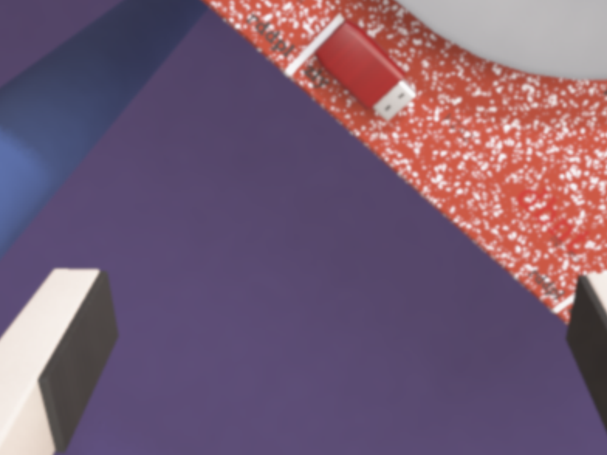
Depth of the plug at column 364, row 70 from the viewer, in m? Format: JSON
Answer:
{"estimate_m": 0.28}
Quick one: depth of point column 0, row 265, in m? Format: JSON
Answer:
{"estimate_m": 1.42}
What's the depth of point column 161, row 161 in this frame, in m? Format: JSON
Answer:
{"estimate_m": 1.28}
Depth check: is point column 30, row 175 in front of point column 408, row 22 from the camera's point of view? Format: JSON
Answer:
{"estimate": false}
Camera distance of point column 178, row 178, in m? Format: JSON
Answer:
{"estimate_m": 1.30}
